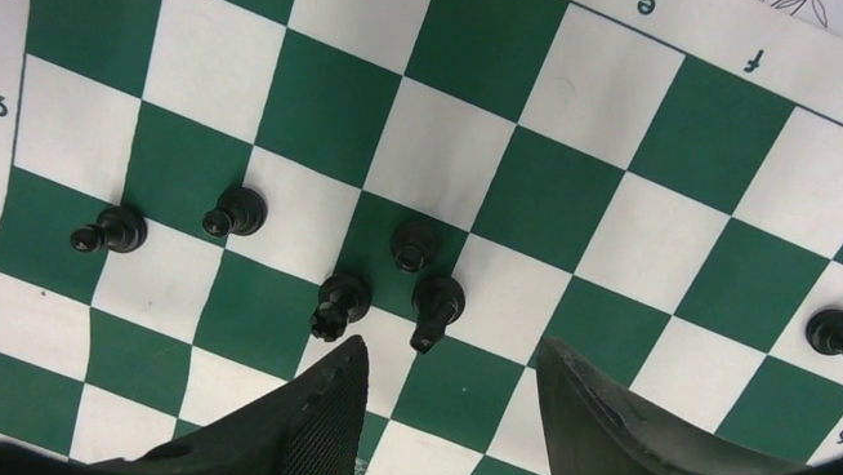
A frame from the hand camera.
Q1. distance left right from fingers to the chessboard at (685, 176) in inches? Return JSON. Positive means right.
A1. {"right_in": 2.8}

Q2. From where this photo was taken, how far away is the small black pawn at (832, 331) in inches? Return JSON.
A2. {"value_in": 7.1}

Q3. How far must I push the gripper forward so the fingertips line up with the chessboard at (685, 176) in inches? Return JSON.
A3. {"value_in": 2.1}

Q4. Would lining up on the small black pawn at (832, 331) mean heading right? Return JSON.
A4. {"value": true}

